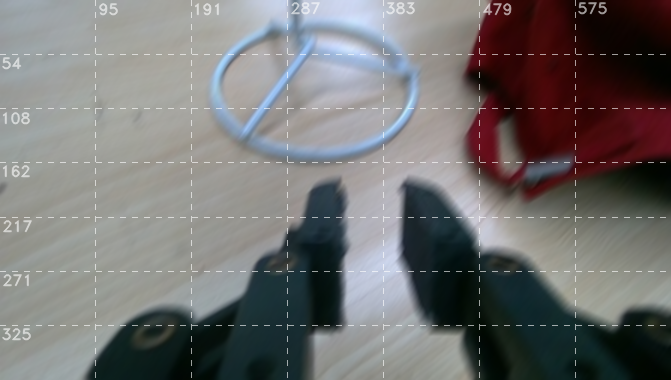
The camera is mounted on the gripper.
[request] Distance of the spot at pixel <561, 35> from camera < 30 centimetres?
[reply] Yep.
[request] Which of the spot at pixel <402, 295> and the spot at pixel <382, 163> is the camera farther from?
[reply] spot at pixel <382, 163>
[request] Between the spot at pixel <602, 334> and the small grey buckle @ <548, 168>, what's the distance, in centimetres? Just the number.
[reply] 14.2
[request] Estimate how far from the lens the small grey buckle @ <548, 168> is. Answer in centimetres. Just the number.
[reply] 18.1
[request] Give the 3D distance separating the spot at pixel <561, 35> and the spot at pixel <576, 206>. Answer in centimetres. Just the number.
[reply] 9.3
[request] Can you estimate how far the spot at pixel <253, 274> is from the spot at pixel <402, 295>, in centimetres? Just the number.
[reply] 10.4
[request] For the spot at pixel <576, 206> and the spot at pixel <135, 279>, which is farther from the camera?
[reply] spot at pixel <576, 206>
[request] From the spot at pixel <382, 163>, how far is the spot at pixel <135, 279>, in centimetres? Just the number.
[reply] 13.7
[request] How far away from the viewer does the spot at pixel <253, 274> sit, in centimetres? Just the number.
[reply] 6.8
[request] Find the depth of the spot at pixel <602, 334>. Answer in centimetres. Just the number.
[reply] 6.0
